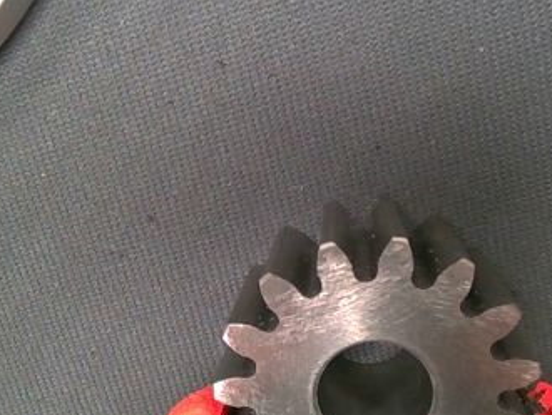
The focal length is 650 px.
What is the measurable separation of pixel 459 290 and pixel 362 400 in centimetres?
2.3

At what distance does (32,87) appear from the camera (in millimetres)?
101

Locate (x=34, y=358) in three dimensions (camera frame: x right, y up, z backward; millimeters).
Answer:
(-41, -26, -111)

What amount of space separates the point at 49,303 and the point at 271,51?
5.5 cm

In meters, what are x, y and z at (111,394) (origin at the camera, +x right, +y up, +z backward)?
(-0.028, -0.032, -0.111)

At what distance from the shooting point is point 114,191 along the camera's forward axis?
0.104m

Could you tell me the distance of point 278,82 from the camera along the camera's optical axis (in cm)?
9.8

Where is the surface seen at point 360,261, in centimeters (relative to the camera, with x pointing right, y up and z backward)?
(1.1, -0.7, -8.0)

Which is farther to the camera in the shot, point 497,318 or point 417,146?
point 417,146

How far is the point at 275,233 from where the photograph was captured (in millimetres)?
102

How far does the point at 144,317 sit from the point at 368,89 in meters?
0.052

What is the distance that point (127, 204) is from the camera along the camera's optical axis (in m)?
0.104

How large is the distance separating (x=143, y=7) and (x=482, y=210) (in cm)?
5.9

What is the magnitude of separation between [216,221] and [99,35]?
3.3cm

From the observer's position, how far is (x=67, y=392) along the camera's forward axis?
112 mm

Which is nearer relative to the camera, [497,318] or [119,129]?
[497,318]

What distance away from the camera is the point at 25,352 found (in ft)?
0.365

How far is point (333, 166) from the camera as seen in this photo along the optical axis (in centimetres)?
9.9

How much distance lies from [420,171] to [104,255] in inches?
2.05

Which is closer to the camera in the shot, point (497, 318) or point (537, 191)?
point (497, 318)

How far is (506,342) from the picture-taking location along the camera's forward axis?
0.081 m
